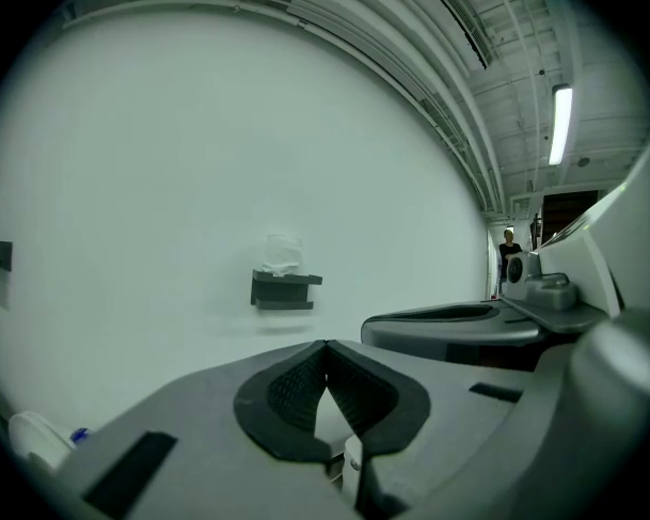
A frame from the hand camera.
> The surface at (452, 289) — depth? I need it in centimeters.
123.6 cm
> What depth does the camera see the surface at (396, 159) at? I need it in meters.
0.798 m
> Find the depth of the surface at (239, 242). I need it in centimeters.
39.9 cm
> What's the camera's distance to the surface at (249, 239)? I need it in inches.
16.2 in
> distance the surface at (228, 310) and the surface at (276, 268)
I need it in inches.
7.3 in
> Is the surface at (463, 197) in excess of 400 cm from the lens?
no
